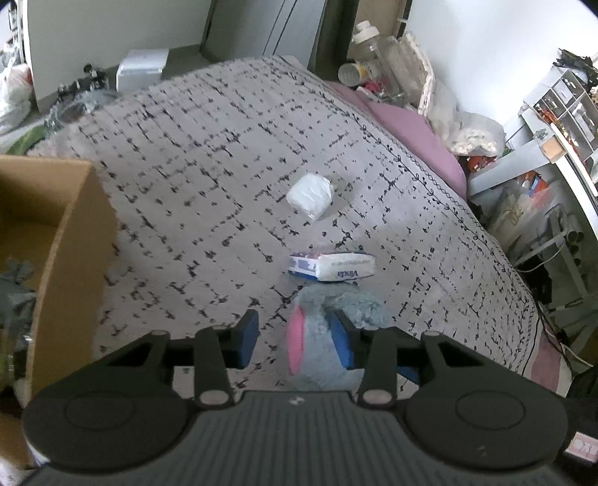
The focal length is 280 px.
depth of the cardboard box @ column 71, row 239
128 millimeters.
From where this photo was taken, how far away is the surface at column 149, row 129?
279 millimeters.
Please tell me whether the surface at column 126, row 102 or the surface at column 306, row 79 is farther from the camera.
The surface at column 306, row 79.
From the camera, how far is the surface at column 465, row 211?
402 millimeters.
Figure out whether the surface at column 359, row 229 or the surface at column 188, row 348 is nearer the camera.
The surface at column 188, row 348.
